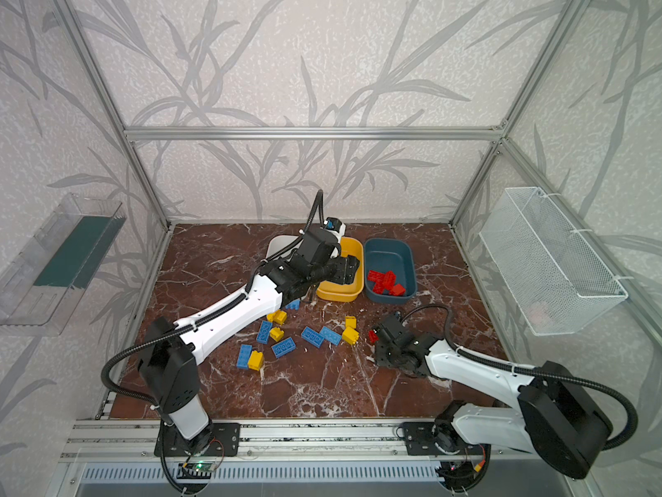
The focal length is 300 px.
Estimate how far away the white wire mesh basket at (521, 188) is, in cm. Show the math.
True span ~ 10.1 cm
Edges: (502, 189), (540, 188)
Apparent span = sqrt((540 - 502)**2 + (189 - 188)**2) = 38 px
Depth = focal length * true span / apparent span = 300 * 10.1 / 38 = 79.7 cm
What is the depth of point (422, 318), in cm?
96.8
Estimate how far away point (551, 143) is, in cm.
81.4
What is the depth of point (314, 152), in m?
1.038
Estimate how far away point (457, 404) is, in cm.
67.7
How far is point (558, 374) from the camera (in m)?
0.451
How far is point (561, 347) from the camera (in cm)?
78.5
